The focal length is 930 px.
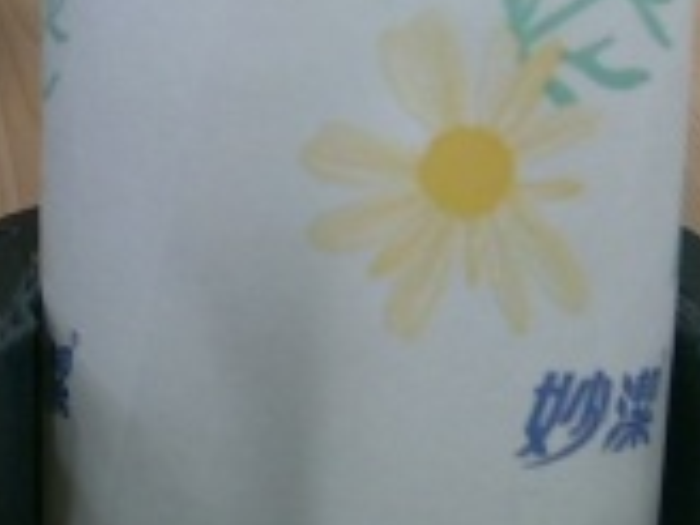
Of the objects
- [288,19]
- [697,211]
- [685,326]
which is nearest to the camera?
[288,19]

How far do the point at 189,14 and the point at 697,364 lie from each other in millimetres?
48

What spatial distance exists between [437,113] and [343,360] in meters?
0.017

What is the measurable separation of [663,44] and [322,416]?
0.115 ft

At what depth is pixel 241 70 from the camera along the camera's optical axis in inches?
2.34

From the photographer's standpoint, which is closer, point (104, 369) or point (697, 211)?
point (104, 369)

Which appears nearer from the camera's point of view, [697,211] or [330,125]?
[330,125]

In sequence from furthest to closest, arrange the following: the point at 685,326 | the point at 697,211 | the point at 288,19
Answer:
1. the point at 697,211
2. the point at 685,326
3. the point at 288,19

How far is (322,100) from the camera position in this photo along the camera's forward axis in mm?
60

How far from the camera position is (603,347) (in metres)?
0.069

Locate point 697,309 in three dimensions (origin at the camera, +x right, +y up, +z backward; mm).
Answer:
(29, -4, -81)

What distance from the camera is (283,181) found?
61mm

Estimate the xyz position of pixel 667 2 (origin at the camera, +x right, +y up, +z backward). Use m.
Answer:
(0.022, 0.018, -0.066)

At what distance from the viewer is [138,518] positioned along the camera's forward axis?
6.7 centimetres

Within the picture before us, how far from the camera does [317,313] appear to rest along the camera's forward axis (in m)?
0.062

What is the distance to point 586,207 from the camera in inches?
2.60

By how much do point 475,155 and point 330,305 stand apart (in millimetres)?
14

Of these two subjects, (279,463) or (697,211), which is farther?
(697,211)

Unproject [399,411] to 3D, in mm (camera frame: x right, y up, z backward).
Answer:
(3, -10, -64)

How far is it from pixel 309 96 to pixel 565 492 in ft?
0.110

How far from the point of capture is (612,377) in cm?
7.0

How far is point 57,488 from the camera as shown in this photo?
0.238ft
